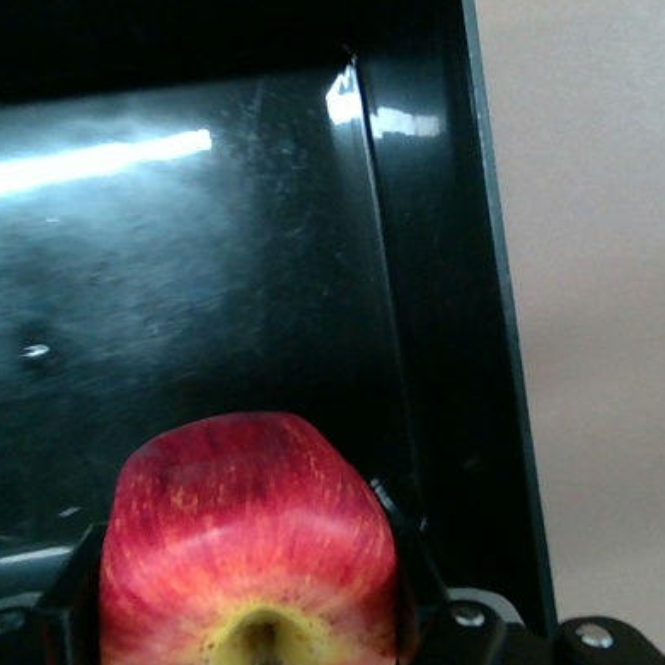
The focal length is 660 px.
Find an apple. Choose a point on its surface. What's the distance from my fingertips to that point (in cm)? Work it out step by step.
Where the fingertips would meet: pixel (255, 552), depth: about 16.4 cm
Apple: pixel (248, 577), depth: about 12.3 cm
Ahead = object depth - fingertip depth = 12.3 - 16.4 = -4.1 cm
Right of the fingertips: about 0.1 cm
Down from the fingertips: about -1.1 cm
Total distance = sqrt(ahead^2 + right^2 + down^2) = sqrt((-4.1)^2 + 0.1^2 + (-1.1)^2) = 4.2 cm
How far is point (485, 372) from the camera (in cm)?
21.6
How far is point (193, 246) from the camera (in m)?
0.279
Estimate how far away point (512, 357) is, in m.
0.196
